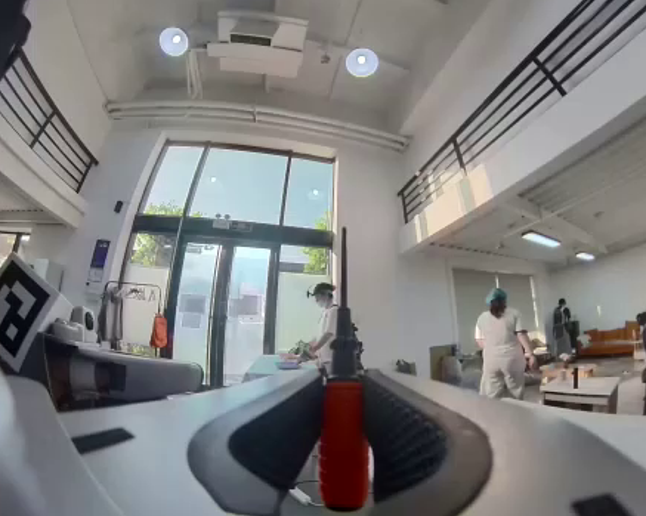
Q: What's the range from the camera to the spot at pixel <340, 80>? Measure in feet. A rough figure will do. Write numbers in words.
A: Thirteen feet.
Q: Work out how far the spot at pixel <456, 300> is from the spot at pixel <311, 191>. Measure in feet. A rough figure will do. Write numbers in words.
A: Twelve feet.
Q: Along the viewing direction, how far away is the spot at pixel <546, 297>? Measure in feet. A rough figure will do. Write numbers in words.
A: Fifteen feet.
Q: Depth estimate for the spot at pixel <259, 120>, please. Measure in feet. A rough figure will do. Write numbers in words.
A: Thirteen feet.
Q: does the camera sit more than 20 feet from the spot at pixel <311, 191>
Yes or no?
A: No.
Q: Depth reading at the spot at pixel <175, 169>? Measure in feet. A rough figure will do. Write numbers in words.
A: Twelve feet.
Q: distance from camera to the spot at pixel <456, 300>? Measure in feet. A rough figure will do. Write numbers in words.
A: Thirteen feet.
